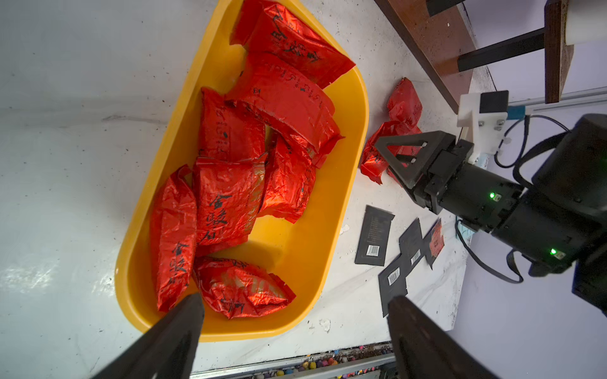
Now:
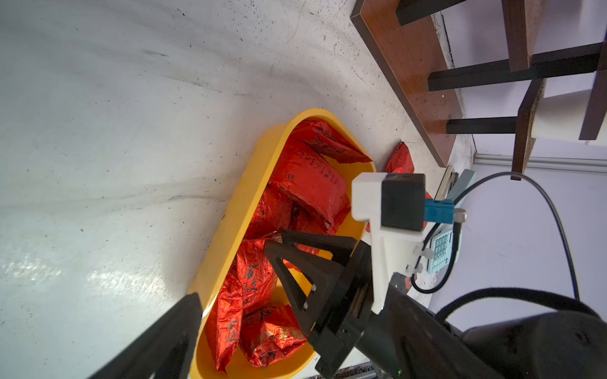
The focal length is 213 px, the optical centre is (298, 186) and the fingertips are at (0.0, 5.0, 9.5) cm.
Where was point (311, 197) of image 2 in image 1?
[287, 115]
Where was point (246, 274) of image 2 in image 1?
[213, 202]
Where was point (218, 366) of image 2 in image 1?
[160, 304]
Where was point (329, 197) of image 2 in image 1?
[310, 115]
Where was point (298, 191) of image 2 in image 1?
[268, 107]
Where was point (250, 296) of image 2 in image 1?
[218, 230]
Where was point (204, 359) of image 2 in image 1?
[140, 286]
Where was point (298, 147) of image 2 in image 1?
[264, 58]
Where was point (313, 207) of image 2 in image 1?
[291, 128]
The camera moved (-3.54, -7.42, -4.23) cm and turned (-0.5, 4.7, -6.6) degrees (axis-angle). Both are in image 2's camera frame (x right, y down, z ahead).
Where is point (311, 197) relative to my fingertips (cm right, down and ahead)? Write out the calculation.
In image 1: (287, 115)
Lens distortion: small
With the camera's turn undone = (287, 115) rotated by (0.5, -4.7, 6.6) degrees = (278, 111)
Disparity in y = 111 − 197 = -86 px
Pixels from centre = 111 − 186 = -75 px
Depth = (focal length × move down − pixels from centre × move ahead) ÷ disparity = (213 × (-7.42) − (-75) × (-4.23)) ÷ (-86) = (-1580.46 − 317.25) ÷ (-86) = -1897.71 ÷ (-86) = 22.1 cm
Right of the camera ≈ 1.4 cm
Down from the camera ≈ 1.0 cm
Offset = (right, down, depth) − fingertips = (1.4, 1.0, 22.1) − (0.0, 5.0, 9.5) = (1.4, -4.0, 12.6) cm
If I closed now, would that point be between the fingertips? no
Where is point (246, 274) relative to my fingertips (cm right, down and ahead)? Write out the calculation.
In image 1: (213, 202)
Lens distortion: small
With the camera's turn undone = (213, 202) rotated by (0.5, -4.7, 6.6) degrees = (191, 189)
Disparity in y = 189 − 274 = -85 px
Pixels from centre = 189 − 186 = 3 px
Depth = (focal length × move down − pixels from centre × move ahead) ÷ disparity = (213 × (-7.42) − 3 × (-4.23)) ÷ (-85) = (-1580.46 − (-12.69)) ÷ (-85) = -1567.77 ÷ (-85) = 18.4 cm
Right of the camera ≈ -4.5 cm
Down from the camera ≈ 7.1 cm
Offset = (right, down, depth) − fingertips = (-4.5, 7.1, 18.4) − (0.0, 5.0, 9.5) = (-4.5, 2.1, 8.9) cm
If I closed now, would that point be between the fingertips? no
